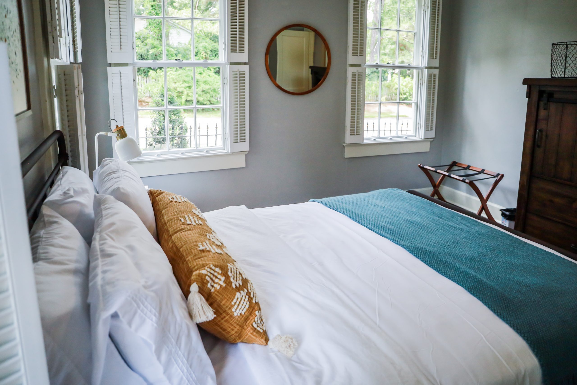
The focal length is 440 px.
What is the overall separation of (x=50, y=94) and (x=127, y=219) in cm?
133

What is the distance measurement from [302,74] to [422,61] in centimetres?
143

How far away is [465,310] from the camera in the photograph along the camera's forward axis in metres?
1.65

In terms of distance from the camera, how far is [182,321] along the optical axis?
1.22m

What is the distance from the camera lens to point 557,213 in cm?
325

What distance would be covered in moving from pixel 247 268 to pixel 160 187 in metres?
2.19

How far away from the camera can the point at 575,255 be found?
2.15m

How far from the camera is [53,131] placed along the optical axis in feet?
8.15

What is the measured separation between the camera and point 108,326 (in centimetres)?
103

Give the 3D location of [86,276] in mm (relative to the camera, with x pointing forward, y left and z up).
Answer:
(1249, 570, -238)

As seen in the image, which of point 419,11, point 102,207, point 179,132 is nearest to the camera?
point 102,207

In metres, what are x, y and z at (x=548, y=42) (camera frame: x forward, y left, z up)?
(3.79, -2.23, 1.29)

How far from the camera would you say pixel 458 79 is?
480cm

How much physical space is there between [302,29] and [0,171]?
3.88 meters

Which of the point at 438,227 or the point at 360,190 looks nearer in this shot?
the point at 438,227

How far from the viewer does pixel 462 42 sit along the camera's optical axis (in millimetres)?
4707

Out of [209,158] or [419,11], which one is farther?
[419,11]

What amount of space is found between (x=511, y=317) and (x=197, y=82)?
3.11 metres

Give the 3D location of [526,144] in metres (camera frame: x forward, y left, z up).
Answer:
(3.41, -1.84, 0.37)

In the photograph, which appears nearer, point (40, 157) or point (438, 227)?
point (40, 157)

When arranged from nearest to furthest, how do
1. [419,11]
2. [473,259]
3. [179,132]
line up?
[473,259] → [179,132] → [419,11]

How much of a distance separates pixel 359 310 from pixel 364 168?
10.6 ft

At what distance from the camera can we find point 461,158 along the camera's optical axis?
4.88m
